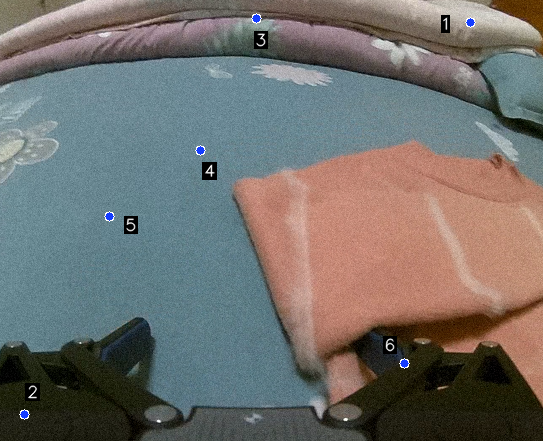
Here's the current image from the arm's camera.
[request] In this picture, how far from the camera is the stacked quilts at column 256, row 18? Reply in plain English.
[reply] 596 mm from the camera.
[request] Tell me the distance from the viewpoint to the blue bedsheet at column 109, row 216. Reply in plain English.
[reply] The camera is 207 mm from the blue bedsheet at column 109, row 216.
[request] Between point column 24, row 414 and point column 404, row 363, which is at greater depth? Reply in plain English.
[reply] The farther one is point column 404, row 363.
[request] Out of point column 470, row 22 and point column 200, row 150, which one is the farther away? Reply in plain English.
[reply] Point column 470, row 22 sits farther back.
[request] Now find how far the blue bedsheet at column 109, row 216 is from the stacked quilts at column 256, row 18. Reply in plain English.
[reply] Roughly 602 mm.
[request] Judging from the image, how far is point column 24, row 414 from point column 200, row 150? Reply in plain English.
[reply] About 267 mm.
